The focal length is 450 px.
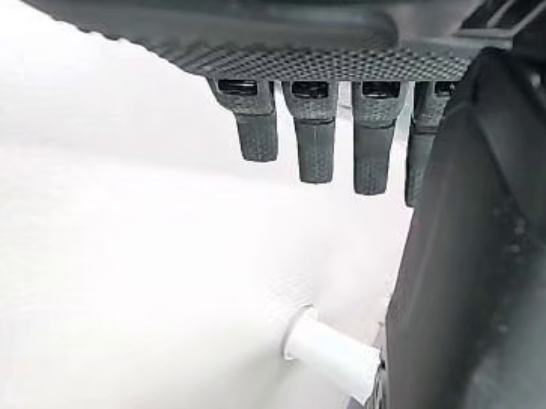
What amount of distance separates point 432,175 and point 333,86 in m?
0.075

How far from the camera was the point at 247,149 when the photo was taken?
0.584ft

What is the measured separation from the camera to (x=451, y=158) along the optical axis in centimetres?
5.7

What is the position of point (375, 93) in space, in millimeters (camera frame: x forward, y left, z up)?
(127, -29, 31)

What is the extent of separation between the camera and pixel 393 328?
0.245 feet

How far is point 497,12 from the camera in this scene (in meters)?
0.051

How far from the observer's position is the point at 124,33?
0.229 ft

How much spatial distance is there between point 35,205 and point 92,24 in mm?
764

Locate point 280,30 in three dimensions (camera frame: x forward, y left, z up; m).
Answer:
(0.061, -0.001, 0.023)

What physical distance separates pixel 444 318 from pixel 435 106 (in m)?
0.097

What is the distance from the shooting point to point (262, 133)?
0.165m

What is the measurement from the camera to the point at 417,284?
0.212 ft

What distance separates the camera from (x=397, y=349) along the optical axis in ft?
0.231

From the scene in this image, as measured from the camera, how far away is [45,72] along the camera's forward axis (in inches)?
27.24

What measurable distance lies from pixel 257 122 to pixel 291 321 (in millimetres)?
1576

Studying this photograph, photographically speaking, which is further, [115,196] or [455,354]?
[115,196]

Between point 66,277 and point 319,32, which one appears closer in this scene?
point 319,32

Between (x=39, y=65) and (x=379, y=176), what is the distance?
63.5 centimetres

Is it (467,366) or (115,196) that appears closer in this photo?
(467,366)

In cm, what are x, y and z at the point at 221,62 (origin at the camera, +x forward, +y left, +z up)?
(10.3, 1.1, 3.1)

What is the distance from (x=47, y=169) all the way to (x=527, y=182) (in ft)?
2.599
